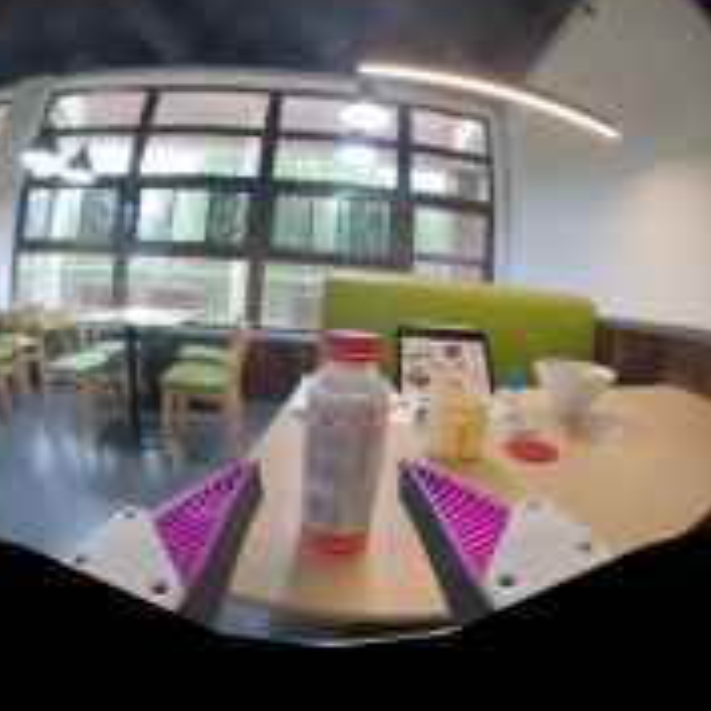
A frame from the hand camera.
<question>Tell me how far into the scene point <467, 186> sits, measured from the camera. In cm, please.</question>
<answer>That's 307.3 cm.</answer>
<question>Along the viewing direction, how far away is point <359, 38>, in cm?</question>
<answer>Maybe 202.4 cm.</answer>
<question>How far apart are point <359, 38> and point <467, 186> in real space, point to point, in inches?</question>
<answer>Roughly 70.7 in.</answer>
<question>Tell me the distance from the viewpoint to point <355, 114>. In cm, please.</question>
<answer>I'd say 178.9 cm.</answer>
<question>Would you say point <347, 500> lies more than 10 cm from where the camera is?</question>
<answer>yes</answer>
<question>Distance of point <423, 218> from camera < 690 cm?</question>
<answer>yes</answer>
